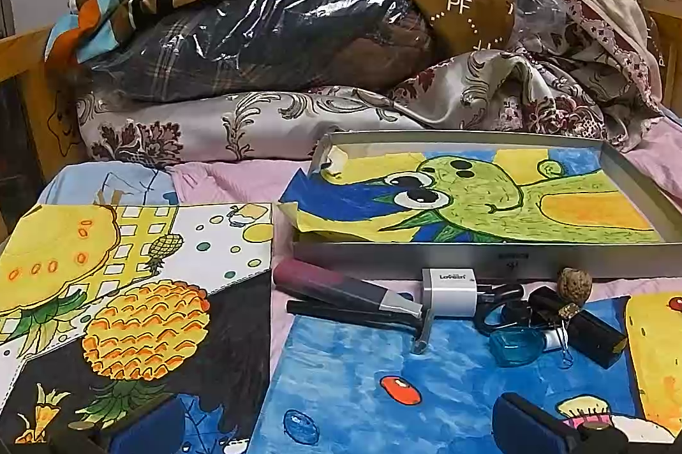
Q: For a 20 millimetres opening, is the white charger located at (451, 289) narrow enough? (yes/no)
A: no
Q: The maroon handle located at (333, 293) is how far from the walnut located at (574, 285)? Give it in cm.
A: 18.1 centimetres
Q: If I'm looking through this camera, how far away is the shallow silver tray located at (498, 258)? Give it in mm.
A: 354 millimetres
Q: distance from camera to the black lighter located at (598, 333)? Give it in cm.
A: 28.8 centimetres
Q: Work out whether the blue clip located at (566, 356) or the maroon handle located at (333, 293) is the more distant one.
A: the maroon handle
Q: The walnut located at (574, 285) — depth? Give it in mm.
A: 328 millimetres
